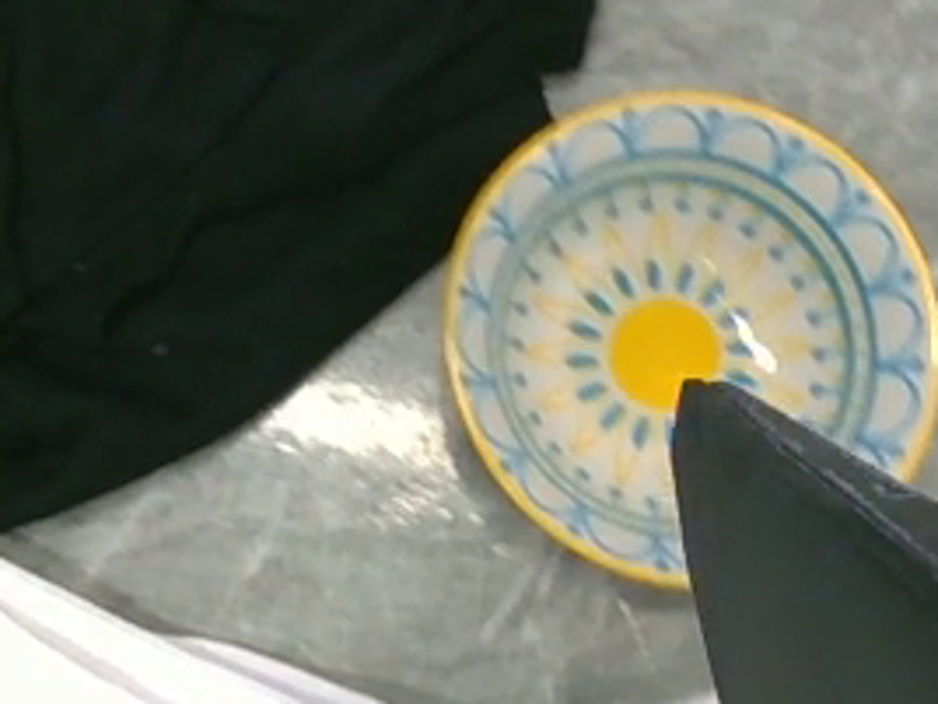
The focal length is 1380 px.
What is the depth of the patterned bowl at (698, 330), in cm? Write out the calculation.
Physical span ≈ 12.1 cm
Edge pixels: (471, 429), (900, 214)
Span in the image = √((900 - 471)² + (429 - 214)²) = 480 px
Depth = focal length · physical span / span in the image = 1380 · 12.1 / 480 = 34.8 cm
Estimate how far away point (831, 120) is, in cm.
40.5
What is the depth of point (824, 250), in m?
0.36
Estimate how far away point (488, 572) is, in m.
0.38
